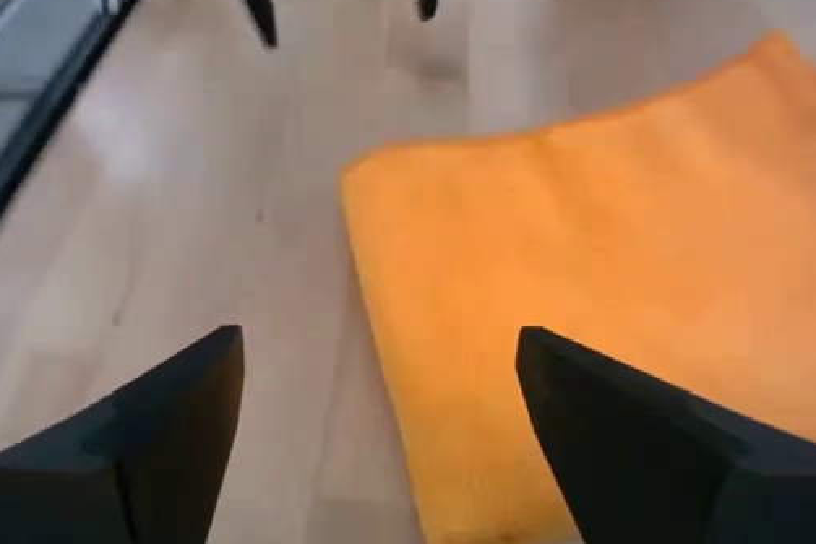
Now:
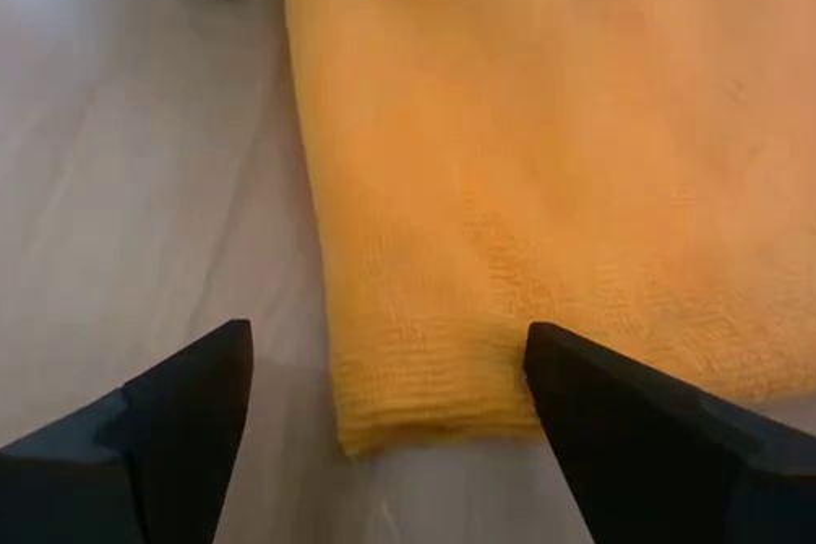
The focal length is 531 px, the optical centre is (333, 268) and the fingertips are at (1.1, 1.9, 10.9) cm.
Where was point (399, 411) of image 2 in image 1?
[469, 533]
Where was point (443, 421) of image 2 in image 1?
[503, 535]
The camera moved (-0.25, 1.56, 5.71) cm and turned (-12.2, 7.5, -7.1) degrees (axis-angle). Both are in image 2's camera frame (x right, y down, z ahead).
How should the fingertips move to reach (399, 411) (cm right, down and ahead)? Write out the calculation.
Same point in image 1: (469, 533)
Lens distortion: small
Corrected for the turn = (469, 533) rotated by (12.2, -7.5, 7.1) degrees = (366, 409)
Shift in x = 366 - 399 = -33 px
Pixels from centre = 366 - 333 = 33 px
Depth = (focal length * move right - pixels from centre * move ahead) / shift = (531 * (-0.25) - 33 * 5.71) / (-33) = (-132.75 - 188.43) / (-33) = -321.18 / (-33) = 9.7 cm
Right of the camera = (x - centre x) * depth / focal length = (399 - 333) * 9.7 / 531 = 1.2 cm
Down from the camera = (y - centre y) * depth / focal length = (411 - 268) * 9.7 / 531 = 2.6 cm
Offset = (right, down, depth) - fingertips = (1.2, 2.6, 9.7) - (1.1, 1.9, 10.9) = (0.1, 0.7, -1.2) cm
Between the fingers? yes
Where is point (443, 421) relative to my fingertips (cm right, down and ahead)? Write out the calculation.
Same point in image 1: (503, 535)
Lens distortion: small
Corrected for the turn = (503, 535) rotated by (12.2, -7.5, 7.1) degrees = (395, 413)
Shift in x = 395 - 443 = -48 px
Pixels from centre = 395 - 333 = 62 px
Depth = (focal length * move right - pixels from centre * move ahead) / shift = (531 * (-0.25) - 62 * 5.71) / (-48) = (-132.75 - 354.02) / (-48) = -486.77 / (-48) = 10.1 cm
Right of the camera = (x - centre x) * depth / focal length = (443 - 333) * 10.1 / 531 = 2.1 cm
Down from the camera = (y - centre y) * depth / focal length = (421 - 268) * 10.1 / 531 = 2.9 cm
Offset = (right, down, depth) - fingertips = (2.1, 2.9, 10.1) - (1.1, 1.9, 10.9) = (1.0, 1.0, -0.8) cm
Between the fingers? yes
